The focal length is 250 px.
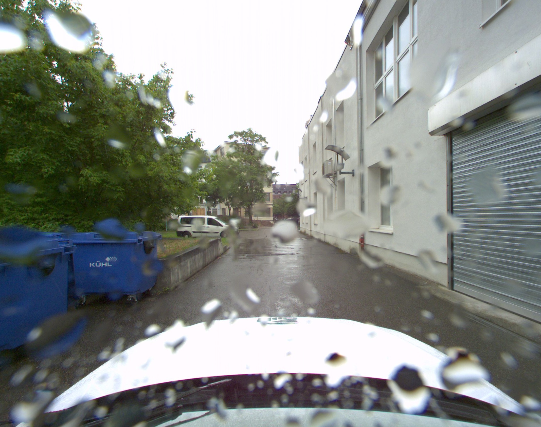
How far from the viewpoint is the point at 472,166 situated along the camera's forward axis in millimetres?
4418

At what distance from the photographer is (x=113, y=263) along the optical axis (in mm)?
4316

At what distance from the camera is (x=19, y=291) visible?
2678mm

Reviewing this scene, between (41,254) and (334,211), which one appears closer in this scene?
(41,254)

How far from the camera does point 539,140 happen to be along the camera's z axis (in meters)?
3.35

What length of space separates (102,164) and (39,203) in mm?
1943

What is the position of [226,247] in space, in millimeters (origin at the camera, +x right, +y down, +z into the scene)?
(-2250, 1710, 12384)

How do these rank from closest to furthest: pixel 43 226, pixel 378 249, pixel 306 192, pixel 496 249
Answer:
pixel 496 249 → pixel 43 226 → pixel 378 249 → pixel 306 192

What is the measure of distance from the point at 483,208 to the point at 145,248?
19.8 feet

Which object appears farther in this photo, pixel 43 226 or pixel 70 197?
pixel 70 197

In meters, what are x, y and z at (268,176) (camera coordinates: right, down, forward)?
(-0.36, -5.78, 39.83)

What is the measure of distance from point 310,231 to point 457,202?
14.9 metres

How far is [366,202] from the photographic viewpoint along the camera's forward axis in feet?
30.0

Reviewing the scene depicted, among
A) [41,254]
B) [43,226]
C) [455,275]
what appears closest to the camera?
[41,254]

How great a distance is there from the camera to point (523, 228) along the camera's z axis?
357 centimetres

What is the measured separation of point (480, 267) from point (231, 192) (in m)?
32.0

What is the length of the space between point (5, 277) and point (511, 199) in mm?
6578

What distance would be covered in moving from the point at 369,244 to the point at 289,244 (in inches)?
245

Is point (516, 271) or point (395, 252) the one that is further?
point (395, 252)

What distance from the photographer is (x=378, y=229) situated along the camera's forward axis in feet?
29.1

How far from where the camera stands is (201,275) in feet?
22.0

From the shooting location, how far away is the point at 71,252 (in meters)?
3.34

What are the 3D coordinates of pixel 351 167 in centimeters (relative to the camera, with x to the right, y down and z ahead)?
(338, -187, 1033)
